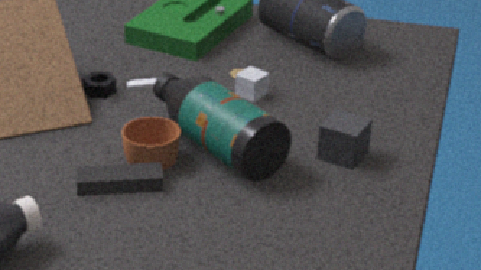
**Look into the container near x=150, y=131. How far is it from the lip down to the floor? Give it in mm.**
29

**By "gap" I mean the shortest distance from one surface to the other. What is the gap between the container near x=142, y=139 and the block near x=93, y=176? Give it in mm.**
4

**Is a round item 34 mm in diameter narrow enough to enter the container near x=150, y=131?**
Yes.

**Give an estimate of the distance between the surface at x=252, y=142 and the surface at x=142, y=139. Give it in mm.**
133

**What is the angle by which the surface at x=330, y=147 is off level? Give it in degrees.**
90

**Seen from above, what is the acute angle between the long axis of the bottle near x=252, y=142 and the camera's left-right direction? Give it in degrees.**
51

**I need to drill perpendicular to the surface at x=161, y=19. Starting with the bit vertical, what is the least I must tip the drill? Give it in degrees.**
1

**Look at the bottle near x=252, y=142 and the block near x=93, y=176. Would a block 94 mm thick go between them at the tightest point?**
No.

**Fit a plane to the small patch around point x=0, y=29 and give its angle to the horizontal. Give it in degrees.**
30

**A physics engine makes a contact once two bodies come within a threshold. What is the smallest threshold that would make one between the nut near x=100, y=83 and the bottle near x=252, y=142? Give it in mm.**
64

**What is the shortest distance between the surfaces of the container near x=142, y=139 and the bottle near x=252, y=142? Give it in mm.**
6

